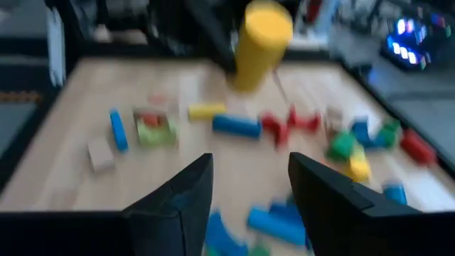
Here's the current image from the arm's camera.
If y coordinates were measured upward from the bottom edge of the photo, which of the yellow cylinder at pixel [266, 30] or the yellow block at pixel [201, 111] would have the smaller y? the yellow block
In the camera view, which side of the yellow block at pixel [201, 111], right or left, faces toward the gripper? right
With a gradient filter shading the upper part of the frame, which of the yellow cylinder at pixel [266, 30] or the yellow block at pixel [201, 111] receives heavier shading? the yellow cylinder
